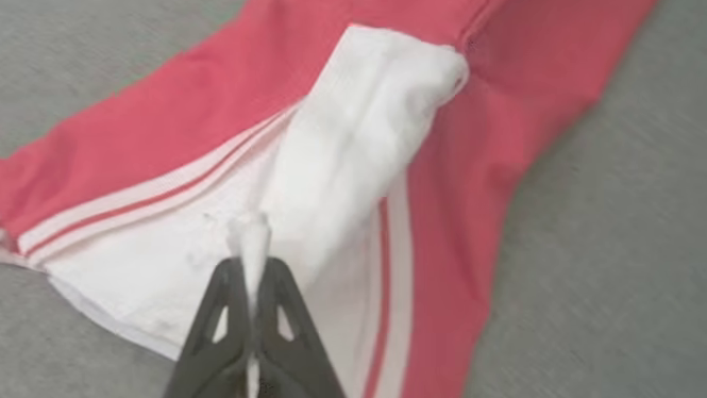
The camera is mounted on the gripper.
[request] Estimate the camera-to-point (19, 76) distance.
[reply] 221 millimeters
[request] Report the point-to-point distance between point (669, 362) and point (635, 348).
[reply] 16 millimeters
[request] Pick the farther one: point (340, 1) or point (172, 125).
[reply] Point (340, 1)
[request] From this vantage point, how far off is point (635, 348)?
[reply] 219 millimeters
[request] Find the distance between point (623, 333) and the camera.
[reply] 220 millimeters
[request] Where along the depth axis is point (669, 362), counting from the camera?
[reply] 222 millimeters
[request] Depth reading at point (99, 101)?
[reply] 218 millimeters
